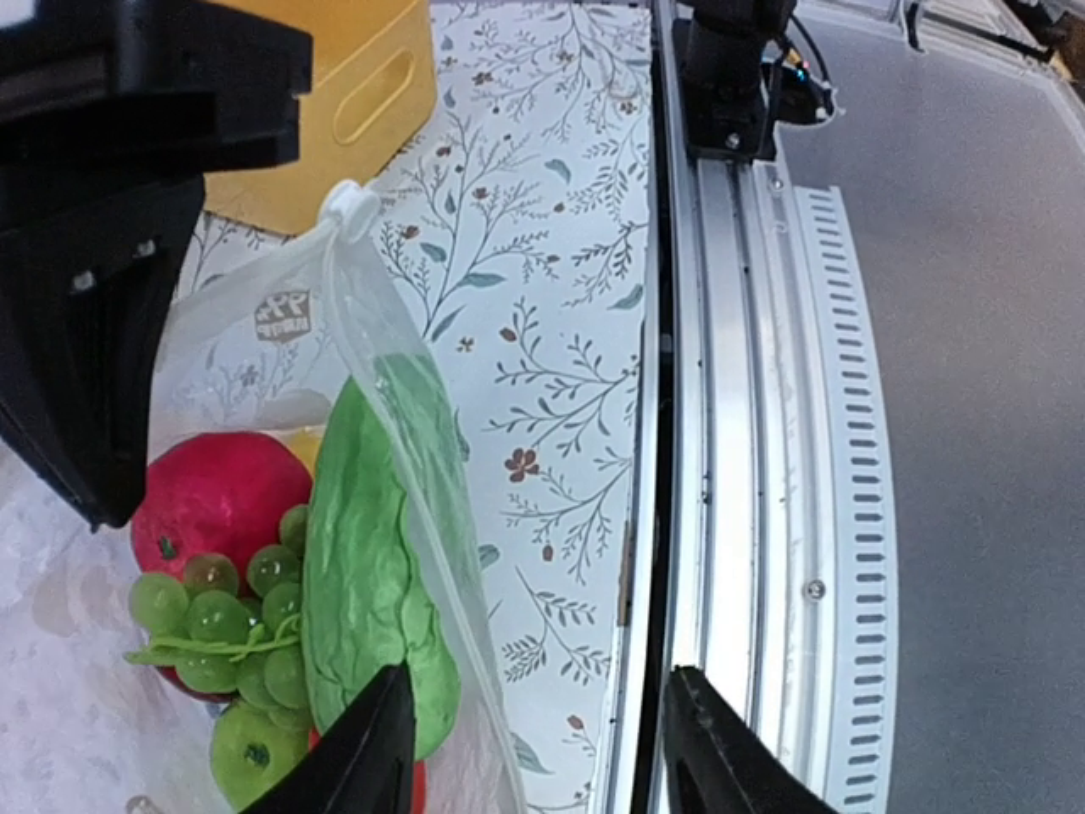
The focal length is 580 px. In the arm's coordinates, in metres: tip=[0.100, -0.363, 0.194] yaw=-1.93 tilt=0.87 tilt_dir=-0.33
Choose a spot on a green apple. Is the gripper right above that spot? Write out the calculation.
Green apple: pixel (255, 753)
Where the gripper would land: (553, 664)
Offset right in the picture ≈ -0.119 m
Offset up in the picture ≈ -0.045 m
Picture right, in the arm's axes = (cos(yaw), sin(yaw)) = (cos(-1.93), sin(-1.93)) = (-0.352, -0.936)
Picture up, in the arm's axes = (-sin(yaw), cos(yaw)) = (0.936, -0.352)
Move = offset right × picture right + offset up × picture up = -0.119 × (-0.352, -0.936) + (-0.045) × (0.936, -0.352) = (0.000, 0.127) m
New position = tip + move = (0.100, -0.363) + (0.000, 0.127) = (0.100, -0.236) m
Length of the move = √(0.000² + 0.127²) = 0.127 m
Lined up (within 0.02 m)? 0.127 ≥ 0.02, so no
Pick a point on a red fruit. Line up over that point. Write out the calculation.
Red fruit: pixel (224, 487)
Where the gripper would land: (553, 664)
Offset right in the picture ≈ -0.106 m
Offset up in the picture ≈ 0.053 m
Picture right, in the arm's axes = (cos(yaw), sin(yaw)) = (cos(-1.93), sin(-1.93)) = (-0.352, -0.936)
Picture up, in the arm's axes = (-sin(yaw), cos(yaw)) = (0.936, -0.352)
Move = offset right × picture right + offset up × picture up = -0.106 × (-0.352, -0.936) + 0.053 × (0.936, -0.352) = (0.087, 0.081) m
New position = tip + move = (0.100, -0.363) + (0.087, 0.081) = (0.187, -0.282) m
Length of the move = √(0.087² + 0.081²) = 0.119 m
Lined up before moving (within 0.02 m)? 0.119 ≥ 0.02, so no
